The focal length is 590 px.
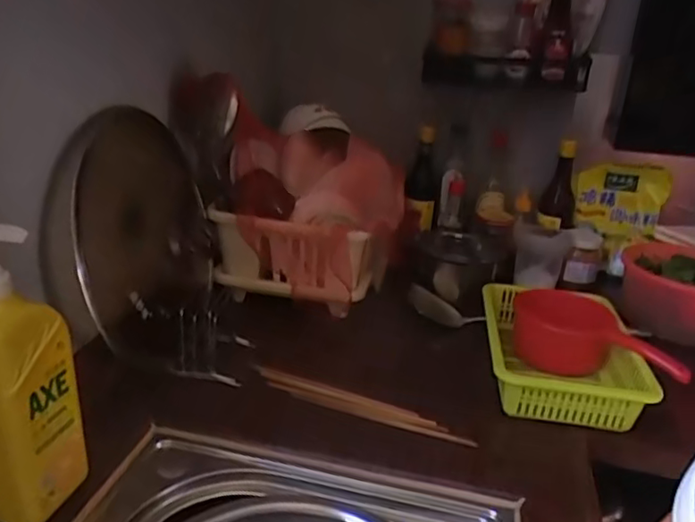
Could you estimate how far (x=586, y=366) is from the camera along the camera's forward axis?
82.7cm

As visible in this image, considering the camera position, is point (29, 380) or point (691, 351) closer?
point (29, 380)

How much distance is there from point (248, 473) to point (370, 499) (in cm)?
13.8

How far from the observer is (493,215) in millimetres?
1158

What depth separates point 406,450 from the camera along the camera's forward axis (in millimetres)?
690

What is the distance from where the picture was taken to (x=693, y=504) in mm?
272

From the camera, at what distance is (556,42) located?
0.964 meters

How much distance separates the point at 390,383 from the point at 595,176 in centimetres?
57.3

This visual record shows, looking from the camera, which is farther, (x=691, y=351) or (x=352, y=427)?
(x=691, y=351)

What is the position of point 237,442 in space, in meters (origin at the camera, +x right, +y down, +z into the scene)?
(-0.128, 0.211, 0.684)

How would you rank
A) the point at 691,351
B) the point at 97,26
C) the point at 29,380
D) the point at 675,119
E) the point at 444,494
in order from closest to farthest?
the point at 29,380, the point at 444,494, the point at 97,26, the point at 691,351, the point at 675,119

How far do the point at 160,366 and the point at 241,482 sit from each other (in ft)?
0.635

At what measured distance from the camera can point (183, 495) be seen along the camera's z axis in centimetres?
63.0

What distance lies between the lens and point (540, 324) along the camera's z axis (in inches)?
31.87

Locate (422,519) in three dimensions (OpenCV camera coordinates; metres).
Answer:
(0.079, 0.274, 0.625)

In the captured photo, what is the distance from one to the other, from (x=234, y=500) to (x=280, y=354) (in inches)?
14.76

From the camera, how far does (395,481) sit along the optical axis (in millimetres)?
649

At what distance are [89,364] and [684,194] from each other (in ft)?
3.499

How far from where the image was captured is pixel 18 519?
0.547 metres

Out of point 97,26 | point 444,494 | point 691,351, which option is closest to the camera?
point 444,494

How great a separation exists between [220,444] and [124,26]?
1.695 feet

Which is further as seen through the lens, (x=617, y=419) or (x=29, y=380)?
(x=617, y=419)

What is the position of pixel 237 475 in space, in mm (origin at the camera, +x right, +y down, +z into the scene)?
(-123, 240, 660)
